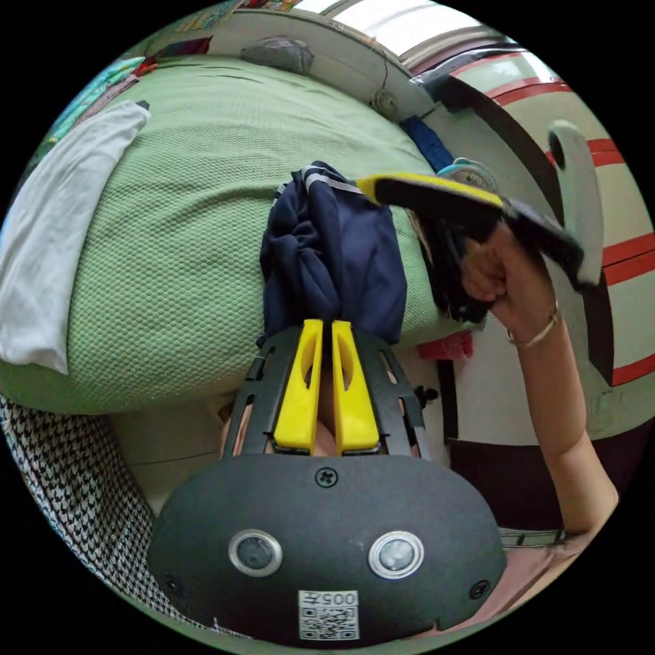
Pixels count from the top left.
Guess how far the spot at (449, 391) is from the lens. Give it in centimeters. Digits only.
128.9
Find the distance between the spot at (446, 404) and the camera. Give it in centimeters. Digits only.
131.4
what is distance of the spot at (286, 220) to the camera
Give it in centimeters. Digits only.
21.8
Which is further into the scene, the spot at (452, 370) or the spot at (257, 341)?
spot at (452, 370)
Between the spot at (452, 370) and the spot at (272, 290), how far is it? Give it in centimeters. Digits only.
148.6
